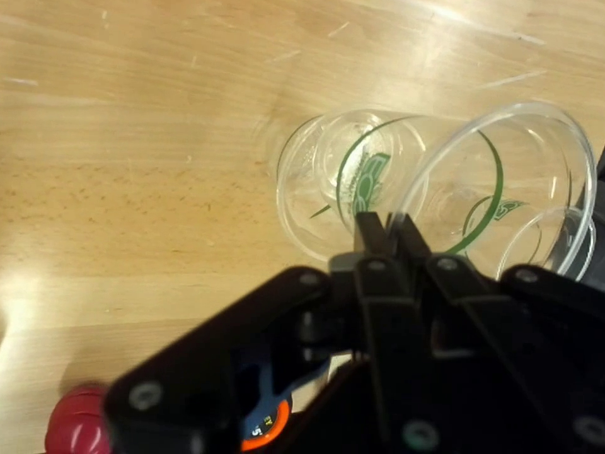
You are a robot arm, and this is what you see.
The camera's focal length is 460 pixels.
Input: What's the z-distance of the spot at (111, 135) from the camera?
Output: 30.6 centimeters
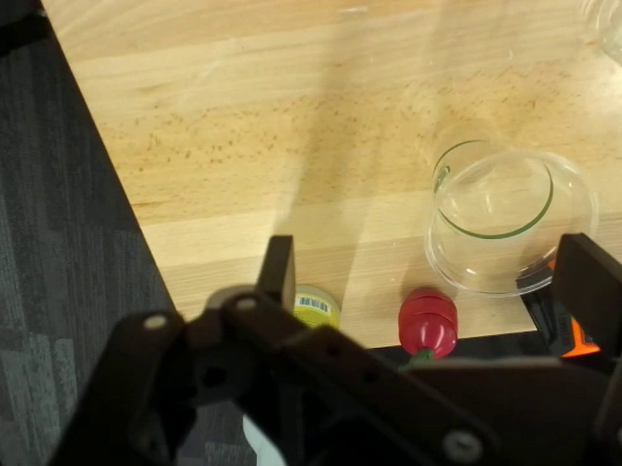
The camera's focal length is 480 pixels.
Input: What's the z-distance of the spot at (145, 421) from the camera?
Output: 8.0 centimeters
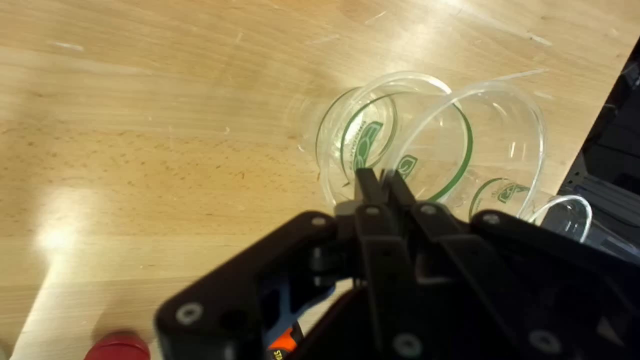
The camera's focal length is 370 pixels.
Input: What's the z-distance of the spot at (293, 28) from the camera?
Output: 26.2 centimeters
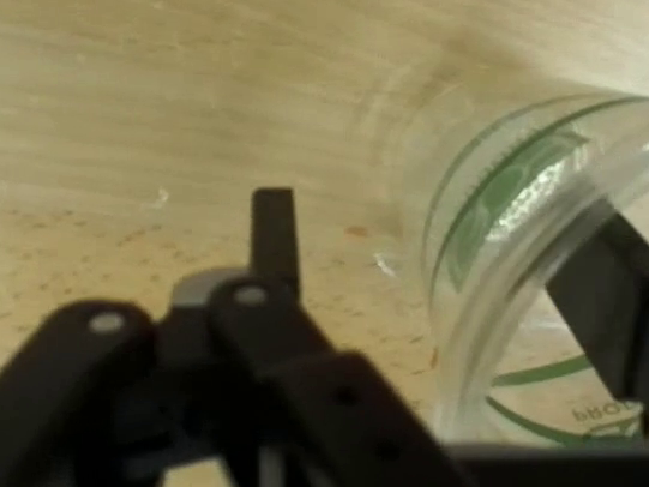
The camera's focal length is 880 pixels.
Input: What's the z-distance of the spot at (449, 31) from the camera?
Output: 21.7 centimeters
